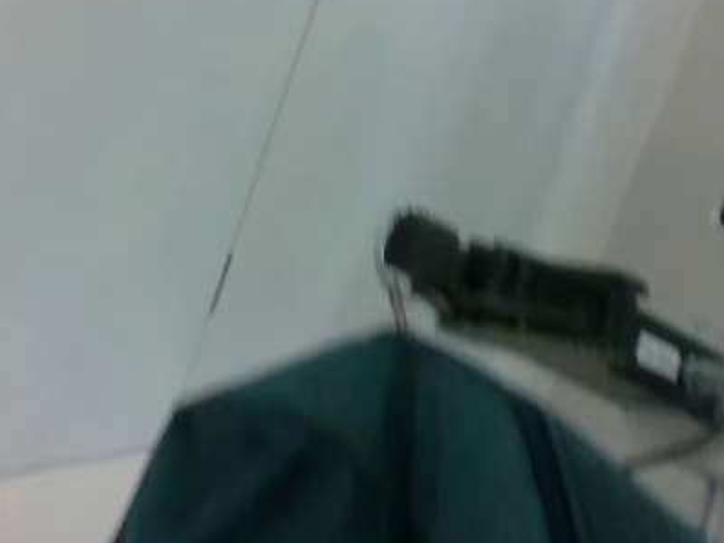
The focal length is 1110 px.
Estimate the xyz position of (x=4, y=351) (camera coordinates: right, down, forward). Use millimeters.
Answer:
(-194, 44, 599)

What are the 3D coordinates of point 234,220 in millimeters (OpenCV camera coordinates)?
(-87, -35, 755)

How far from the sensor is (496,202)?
1.206 m

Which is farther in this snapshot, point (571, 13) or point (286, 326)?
point (571, 13)

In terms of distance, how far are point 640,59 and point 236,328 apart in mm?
870

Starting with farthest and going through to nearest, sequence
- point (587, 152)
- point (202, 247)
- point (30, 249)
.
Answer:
point (587, 152) > point (202, 247) > point (30, 249)

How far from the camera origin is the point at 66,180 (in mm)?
590

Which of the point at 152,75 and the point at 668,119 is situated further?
the point at 668,119

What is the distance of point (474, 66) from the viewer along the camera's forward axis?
101.5cm

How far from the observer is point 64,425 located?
67.2cm

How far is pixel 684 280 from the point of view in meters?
1.638

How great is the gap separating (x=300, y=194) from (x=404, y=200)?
0.188m

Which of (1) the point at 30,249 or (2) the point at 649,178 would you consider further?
(2) the point at 649,178

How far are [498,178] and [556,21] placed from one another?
0.171m

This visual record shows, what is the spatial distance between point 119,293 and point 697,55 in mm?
1176

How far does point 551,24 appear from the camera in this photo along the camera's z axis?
114.2 cm

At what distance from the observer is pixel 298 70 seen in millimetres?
756

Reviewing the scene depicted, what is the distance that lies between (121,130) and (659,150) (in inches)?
46.46

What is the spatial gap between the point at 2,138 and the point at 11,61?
3.9 centimetres

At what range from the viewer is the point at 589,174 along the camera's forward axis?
1.478m

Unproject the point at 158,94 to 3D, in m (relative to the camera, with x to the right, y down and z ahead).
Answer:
(-0.117, -0.102, 0.630)

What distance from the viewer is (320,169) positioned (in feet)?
2.741

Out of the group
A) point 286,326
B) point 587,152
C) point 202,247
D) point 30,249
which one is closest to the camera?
point 30,249
